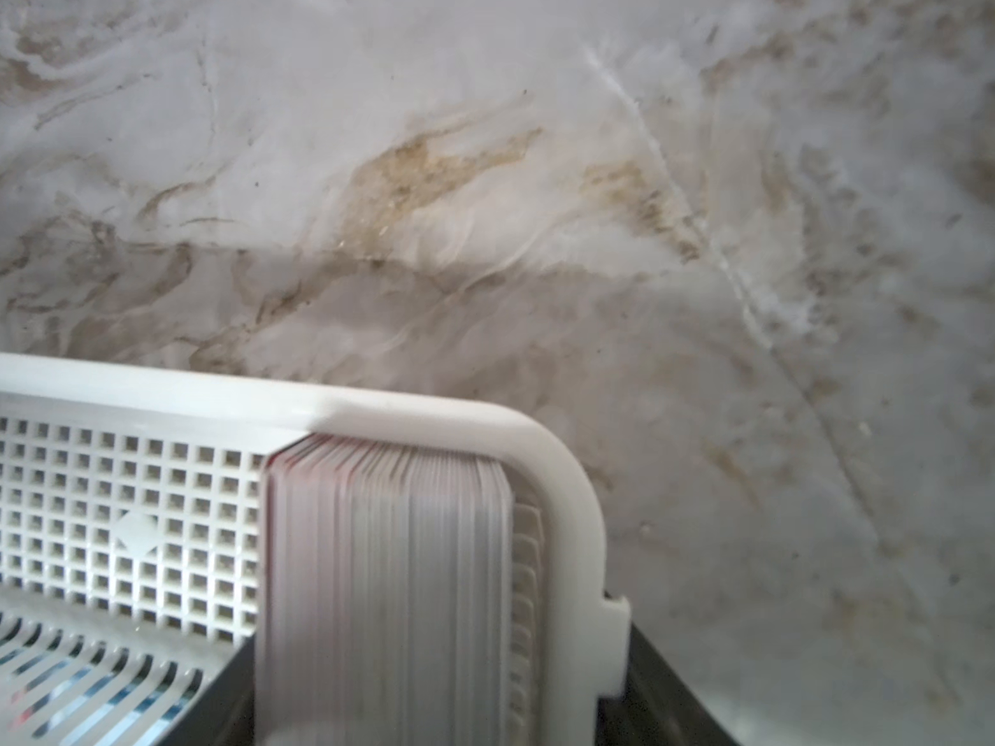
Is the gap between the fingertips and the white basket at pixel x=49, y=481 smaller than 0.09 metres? no
